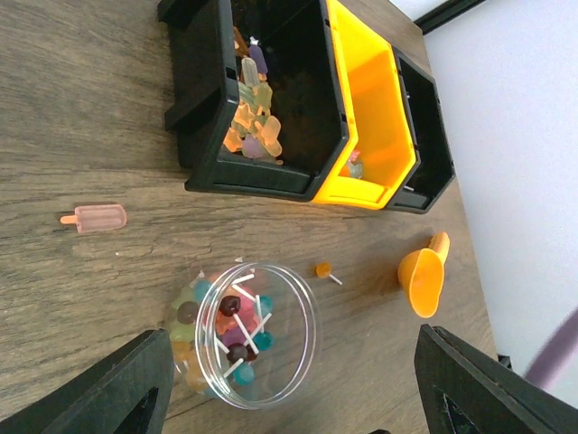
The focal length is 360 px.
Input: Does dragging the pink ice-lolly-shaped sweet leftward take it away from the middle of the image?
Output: Yes.
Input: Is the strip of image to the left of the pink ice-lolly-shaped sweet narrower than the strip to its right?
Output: Yes.
